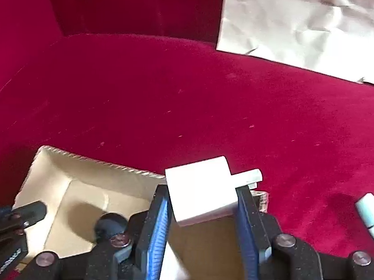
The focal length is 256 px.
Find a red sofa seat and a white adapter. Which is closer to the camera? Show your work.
Red sofa seat: pixel (250, 105), depth ~ 32.9 cm
White adapter: pixel (202, 194), depth ~ 11.2 cm
Comparison: 11.2 < 32.9
Closer: white adapter
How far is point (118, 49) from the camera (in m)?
0.425
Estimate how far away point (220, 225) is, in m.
0.236
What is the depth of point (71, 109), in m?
0.336
